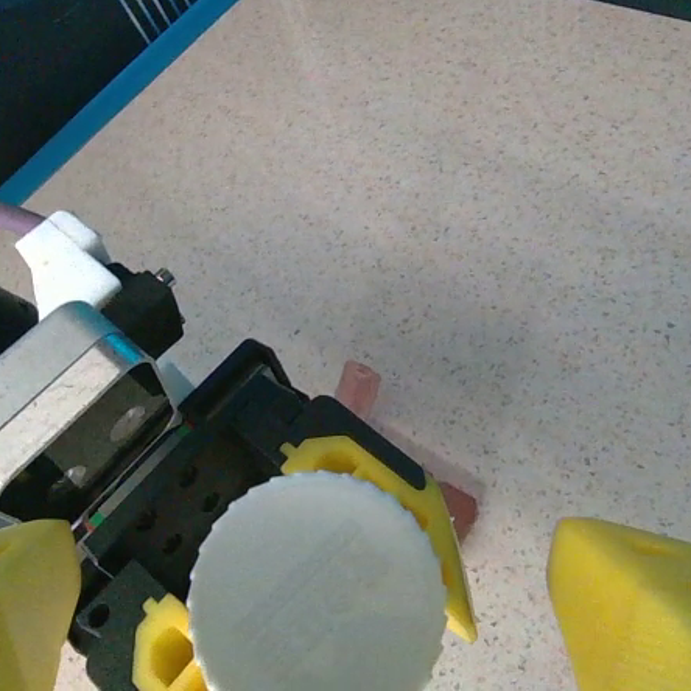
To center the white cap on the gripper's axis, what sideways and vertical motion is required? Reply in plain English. Adjust 0.0 in right and 0.2 in down.
